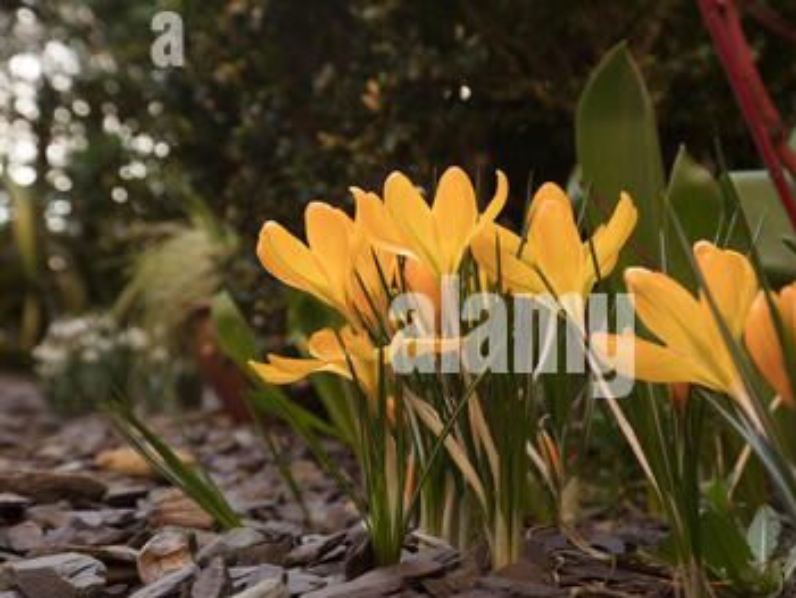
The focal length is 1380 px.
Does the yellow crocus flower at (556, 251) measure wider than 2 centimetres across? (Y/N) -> Y.
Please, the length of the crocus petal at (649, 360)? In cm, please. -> About 3.8 centimetres.
